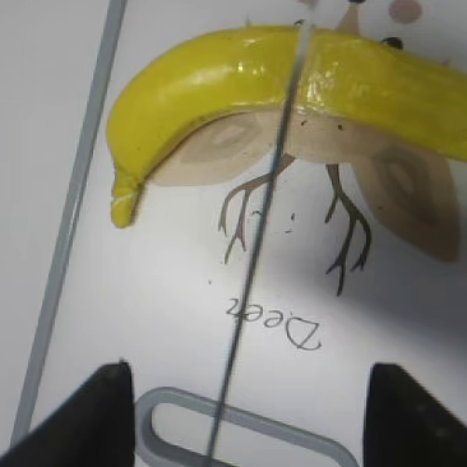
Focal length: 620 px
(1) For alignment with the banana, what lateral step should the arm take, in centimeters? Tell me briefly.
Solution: Around 4.4 cm right.
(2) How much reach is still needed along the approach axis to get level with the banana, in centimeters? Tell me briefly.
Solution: Approx. 14.6 cm.
